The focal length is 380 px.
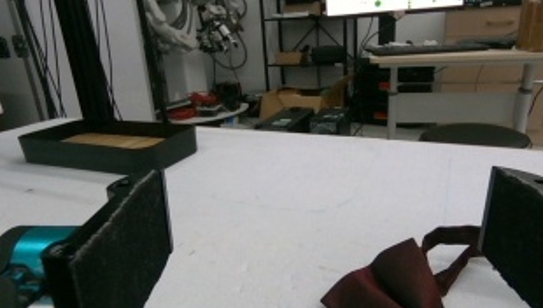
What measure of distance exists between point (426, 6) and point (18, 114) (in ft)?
7.11

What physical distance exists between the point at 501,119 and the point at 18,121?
2.50 metres

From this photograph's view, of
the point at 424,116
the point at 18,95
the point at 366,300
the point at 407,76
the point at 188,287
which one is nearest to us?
the point at 366,300

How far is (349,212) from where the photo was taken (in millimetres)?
283

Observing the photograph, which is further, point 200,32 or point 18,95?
point 200,32

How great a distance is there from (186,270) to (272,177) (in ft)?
0.49

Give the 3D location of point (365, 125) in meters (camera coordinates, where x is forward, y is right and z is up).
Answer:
(2.933, 0.725, 0.220)

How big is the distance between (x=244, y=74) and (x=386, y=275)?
3457 millimetres

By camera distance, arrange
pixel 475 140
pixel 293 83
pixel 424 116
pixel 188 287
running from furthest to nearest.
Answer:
pixel 293 83 > pixel 424 116 > pixel 475 140 > pixel 188 287

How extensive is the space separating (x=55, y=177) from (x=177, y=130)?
14.1cm

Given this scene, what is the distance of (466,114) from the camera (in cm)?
173.9

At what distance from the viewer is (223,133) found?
1.714 feet

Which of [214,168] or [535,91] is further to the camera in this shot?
[535,91]

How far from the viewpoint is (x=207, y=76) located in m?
3.55

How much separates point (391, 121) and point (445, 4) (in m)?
0.55

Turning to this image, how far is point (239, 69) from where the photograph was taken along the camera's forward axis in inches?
138.92

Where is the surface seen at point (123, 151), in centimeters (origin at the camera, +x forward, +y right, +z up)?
(38.6, -14.8, 0.2)

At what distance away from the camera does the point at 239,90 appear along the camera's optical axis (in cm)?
335.9

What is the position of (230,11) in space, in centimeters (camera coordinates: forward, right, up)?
(317.5, -33.2, 116.1)

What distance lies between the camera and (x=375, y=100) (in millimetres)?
2852

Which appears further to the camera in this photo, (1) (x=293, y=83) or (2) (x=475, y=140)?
(1) (x=293, y=83)

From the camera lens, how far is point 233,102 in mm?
3208

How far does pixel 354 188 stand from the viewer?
326mm
